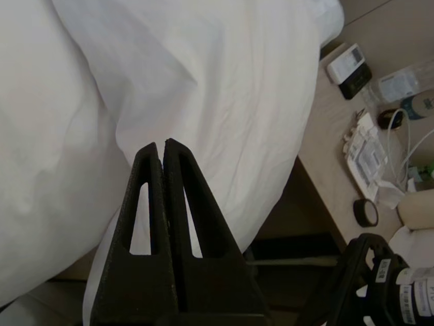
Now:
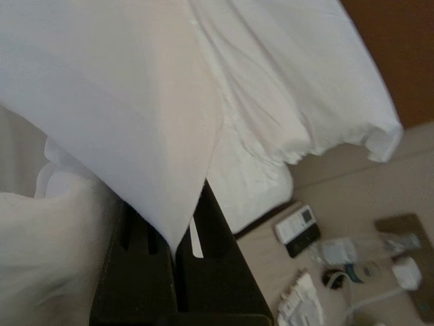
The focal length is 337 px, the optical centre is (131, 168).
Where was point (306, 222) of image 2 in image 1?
[357, 61]
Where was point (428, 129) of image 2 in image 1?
out of view
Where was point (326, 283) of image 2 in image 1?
[385, 124]
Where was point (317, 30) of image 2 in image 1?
out of view
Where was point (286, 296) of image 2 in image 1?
[349, 137]
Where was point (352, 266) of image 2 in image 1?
[410, 101]
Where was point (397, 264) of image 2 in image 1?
out of view
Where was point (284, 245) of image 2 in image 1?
[338, 86]
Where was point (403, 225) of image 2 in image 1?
out of view
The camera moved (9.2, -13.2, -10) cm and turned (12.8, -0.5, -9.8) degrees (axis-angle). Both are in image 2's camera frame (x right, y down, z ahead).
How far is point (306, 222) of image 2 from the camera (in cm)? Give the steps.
Match in image 1: (357, 61)
Lens distortion: small
With the camera's turn undone = (357, 61) rotated by (-12.8, 0.5, 9.8) degrees = (362, 177)
Parallax in x = 362 - 306 = 56 px
Pixels from centre = 362 - 131 = 231 px
Depth = (focal length * move right - pixels from centre * move ahead) / parallax = (337 * 9.2 - 231 * (-10)) / 56 = (3100.4 - (-2310)) / 56 = 5410.4 / 56 = 96.6 cm
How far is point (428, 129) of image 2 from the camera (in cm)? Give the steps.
Match in image 1: out of view, so can't triangulate
Estimated depth ≈ 77.1 cm
